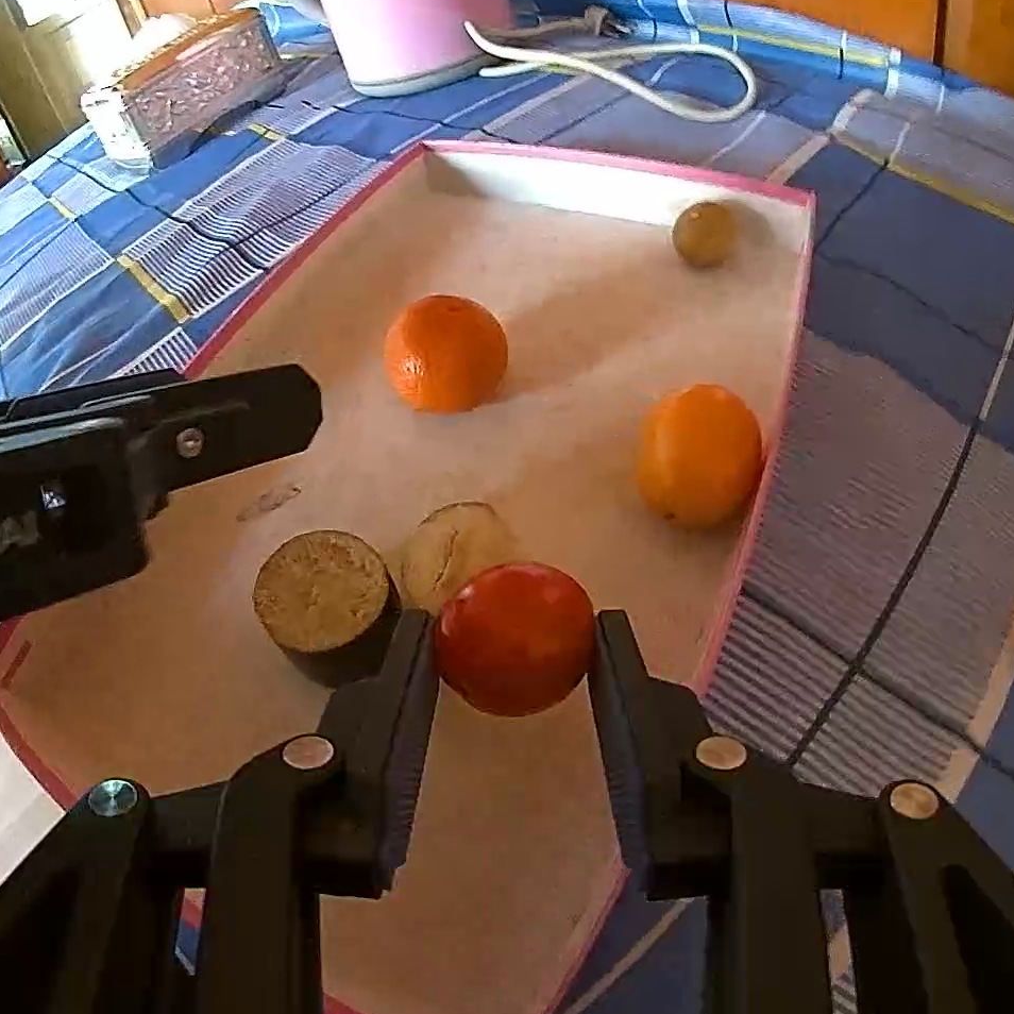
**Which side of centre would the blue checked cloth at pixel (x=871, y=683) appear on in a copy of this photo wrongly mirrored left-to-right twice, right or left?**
right

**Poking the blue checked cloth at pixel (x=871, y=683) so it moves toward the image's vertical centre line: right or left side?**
right

